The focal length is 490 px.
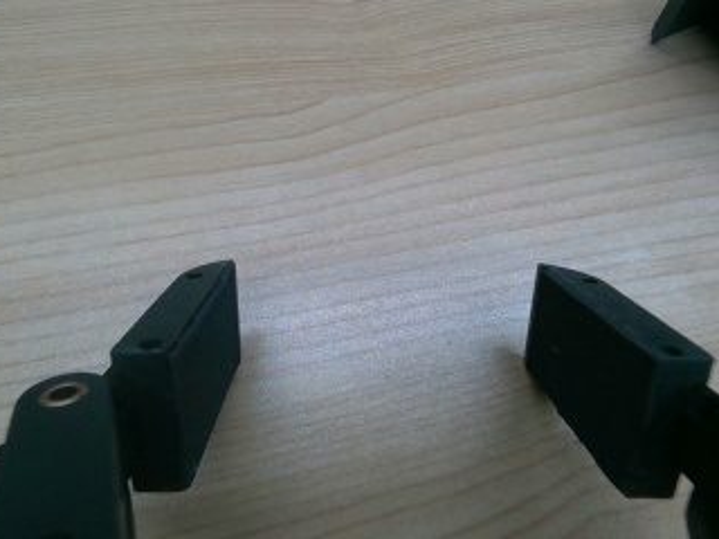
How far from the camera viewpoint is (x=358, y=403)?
0.353ft

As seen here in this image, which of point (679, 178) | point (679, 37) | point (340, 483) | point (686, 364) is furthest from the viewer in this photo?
point (679, 37)

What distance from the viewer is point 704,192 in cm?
14.1

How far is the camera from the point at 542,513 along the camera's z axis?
9.9 cm

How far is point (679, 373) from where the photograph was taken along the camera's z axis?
65 millimetres

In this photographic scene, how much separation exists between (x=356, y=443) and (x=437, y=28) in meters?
0.14

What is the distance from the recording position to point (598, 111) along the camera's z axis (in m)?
0.15

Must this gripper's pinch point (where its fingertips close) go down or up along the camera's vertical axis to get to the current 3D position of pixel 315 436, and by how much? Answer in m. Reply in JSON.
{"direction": "down", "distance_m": 0.028}

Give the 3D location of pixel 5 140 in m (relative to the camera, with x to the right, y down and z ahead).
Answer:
(-0.105, -0.038, 0.138)

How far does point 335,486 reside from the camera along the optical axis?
0.10m

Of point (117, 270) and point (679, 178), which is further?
point (679, 178)

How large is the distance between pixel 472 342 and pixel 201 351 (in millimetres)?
66

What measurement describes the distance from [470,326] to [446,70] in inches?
3.53

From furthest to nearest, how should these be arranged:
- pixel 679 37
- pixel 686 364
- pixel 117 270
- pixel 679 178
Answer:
1. pixel 679 37
2. pixel 679 178
3. pixel 117 270
4. pixel 686 364

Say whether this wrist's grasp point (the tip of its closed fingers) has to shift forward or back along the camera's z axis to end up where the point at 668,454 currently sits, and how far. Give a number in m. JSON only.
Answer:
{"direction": "back", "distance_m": 0.045}

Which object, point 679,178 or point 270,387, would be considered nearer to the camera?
point 270,387

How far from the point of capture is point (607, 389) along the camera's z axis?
74 mm

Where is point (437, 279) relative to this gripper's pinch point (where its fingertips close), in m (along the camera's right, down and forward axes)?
(0.015, -0.005, 0.010)

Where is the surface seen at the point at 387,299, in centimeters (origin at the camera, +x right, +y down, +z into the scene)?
(0.7, 0.7, 12.0)

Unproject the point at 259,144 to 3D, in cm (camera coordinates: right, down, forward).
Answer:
(-2.9, -3.7, 14.2)

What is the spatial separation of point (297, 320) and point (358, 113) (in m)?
0.07

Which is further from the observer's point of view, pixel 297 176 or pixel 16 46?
pixel 16 46

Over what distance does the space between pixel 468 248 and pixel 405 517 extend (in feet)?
0.22

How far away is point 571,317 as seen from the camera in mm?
82

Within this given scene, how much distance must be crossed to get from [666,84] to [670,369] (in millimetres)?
135

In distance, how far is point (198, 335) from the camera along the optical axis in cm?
7.1

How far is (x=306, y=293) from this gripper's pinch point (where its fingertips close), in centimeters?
1.9
